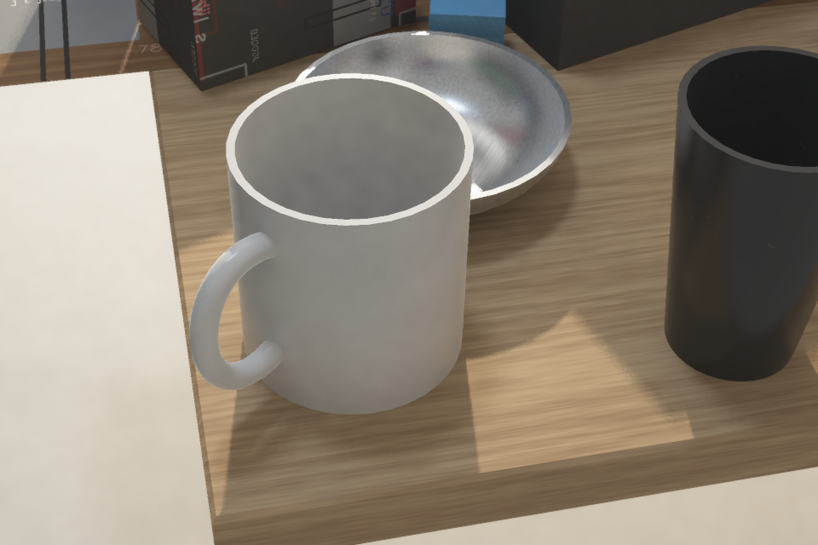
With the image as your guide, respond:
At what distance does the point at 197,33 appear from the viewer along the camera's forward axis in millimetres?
647

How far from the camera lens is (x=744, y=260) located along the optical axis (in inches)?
19.17

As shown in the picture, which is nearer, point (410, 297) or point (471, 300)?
point (410, 297)

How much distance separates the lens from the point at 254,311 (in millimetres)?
509

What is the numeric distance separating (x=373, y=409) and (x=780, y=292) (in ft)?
0.508

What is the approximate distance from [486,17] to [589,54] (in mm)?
64

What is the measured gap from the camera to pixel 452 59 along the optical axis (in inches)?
25.84

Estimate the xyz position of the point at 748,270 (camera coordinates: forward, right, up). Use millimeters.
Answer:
(490, 120, 1)

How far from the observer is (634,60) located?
0.697 m

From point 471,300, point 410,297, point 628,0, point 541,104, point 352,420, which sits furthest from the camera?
point 628,0

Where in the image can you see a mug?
(337, 278)

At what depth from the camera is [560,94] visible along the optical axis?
62.0 cm

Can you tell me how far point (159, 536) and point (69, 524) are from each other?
83 millimetres

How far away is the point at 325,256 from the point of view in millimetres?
467

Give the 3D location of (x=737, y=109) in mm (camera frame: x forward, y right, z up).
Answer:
(518, 123, 61)

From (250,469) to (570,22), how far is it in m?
0.291

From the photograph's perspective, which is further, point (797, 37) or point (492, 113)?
point (797, 37)

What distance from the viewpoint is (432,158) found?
52.7 cm
